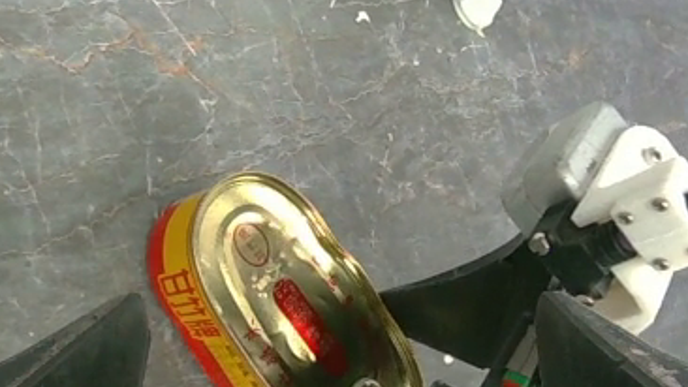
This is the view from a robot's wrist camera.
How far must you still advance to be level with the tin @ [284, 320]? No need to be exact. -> About 8 centimeters.
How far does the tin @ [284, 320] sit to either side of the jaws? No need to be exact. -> Left 2 centimeters.
